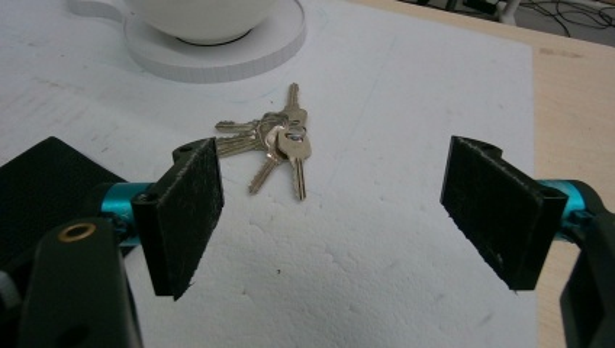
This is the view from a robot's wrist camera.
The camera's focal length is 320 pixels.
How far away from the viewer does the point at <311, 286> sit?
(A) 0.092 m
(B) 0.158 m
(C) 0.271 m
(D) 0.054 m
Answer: B
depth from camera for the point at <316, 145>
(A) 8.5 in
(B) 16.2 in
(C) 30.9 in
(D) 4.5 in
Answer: A
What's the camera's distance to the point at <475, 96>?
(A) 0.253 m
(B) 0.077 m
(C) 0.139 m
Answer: A
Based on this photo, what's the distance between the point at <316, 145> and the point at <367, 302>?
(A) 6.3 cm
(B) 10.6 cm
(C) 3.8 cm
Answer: B
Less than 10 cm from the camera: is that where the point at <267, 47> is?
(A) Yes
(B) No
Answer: B
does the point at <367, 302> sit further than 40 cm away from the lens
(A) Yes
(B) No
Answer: B
